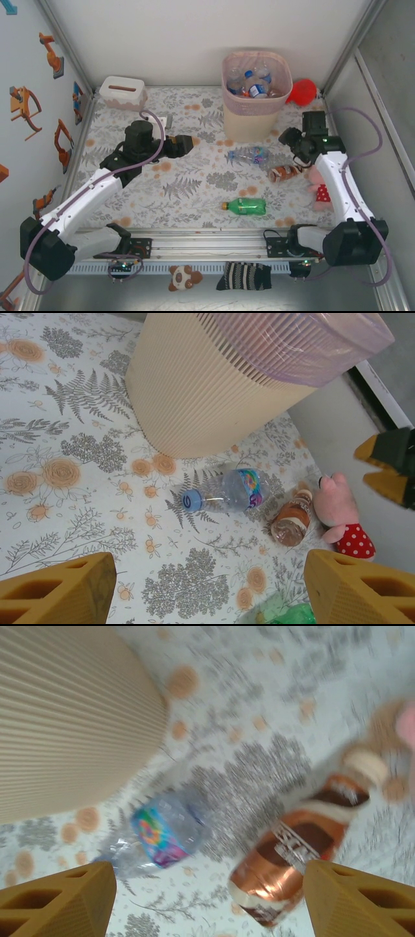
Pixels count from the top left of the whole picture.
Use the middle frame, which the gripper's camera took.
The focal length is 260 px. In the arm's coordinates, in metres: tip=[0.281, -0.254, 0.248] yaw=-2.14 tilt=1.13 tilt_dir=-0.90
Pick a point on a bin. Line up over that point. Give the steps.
Bin: pixel (214, 384)
Where the gripper would land: (80, 610)
Gap right in the image: about 0.060 m
Gap up in the image: about 0.218 m
Image right, in the arm's axes = (cos(yaw), sin(yaw)) = (cos(-2.14), sin(-2.14)) = (-0.539, -0.842)
Image up, in the arm's axes = (-sin(yaw), cos(yaw)) = (0.842, -0.539)
Move = gap right * image right + gap up * image up = 0.060 * (-0.539, -0.842) + 0.218 * (0.842, -0.539) = (0.151, -0.168) m
Target = tip + move = (0.281, -0.254) + (0.151, -0.168) = (0.432, -0.422) m
Distance to move = sqrt(0.151^2 + (-0.168)^2) = 0.226 m
Already lined up (within 0.02 m)? 0.226 >= 0.02, so no
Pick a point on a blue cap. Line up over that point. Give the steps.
Blue cap: pixel (192, 500)
Where the gripper would land: (80, 610)
Gap right in the image: about 0.109 m
Gap up in the image: about 0.139 m
Image right, in the arm's axes = (cos(yaw), sin(yaw)) = (cos(-2.14), sin(-2.14)) = (-0.539, -0.842)
Image up, in the arm's axes = (-sin(yaw), cos(yaw)) = (0.842, -0.539)
Move = gap right * image right + gap up * image up = 0.109 * (-0.539, -0.842) + 0.139 * (0.842, -0.539) = (0.058, -0.167) m
Target = tip + move = (0.281, -0.254) + (0.058, -0.167) = (0.339, -0.421) m
Distance to move = sqrt(0.058^2 + (-0.167)^2) = 0.177 m
Already lined up (within 0.02 m)? 0.177 >= 0.02, so no
